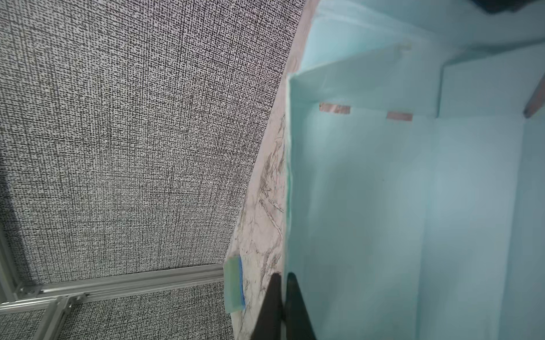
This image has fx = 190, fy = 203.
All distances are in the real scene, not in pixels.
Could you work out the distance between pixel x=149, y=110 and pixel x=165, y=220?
approximately 27.9 cm
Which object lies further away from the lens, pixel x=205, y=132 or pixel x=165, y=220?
pixel x=165, y=220
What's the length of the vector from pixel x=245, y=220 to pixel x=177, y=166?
approximately 20.5 cm
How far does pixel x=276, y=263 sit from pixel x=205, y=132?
approximately 30.8 cm
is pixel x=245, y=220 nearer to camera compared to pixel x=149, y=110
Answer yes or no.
no
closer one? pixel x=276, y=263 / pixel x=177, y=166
pixel x=276, y=263
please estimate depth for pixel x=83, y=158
approximately 39.8 cm
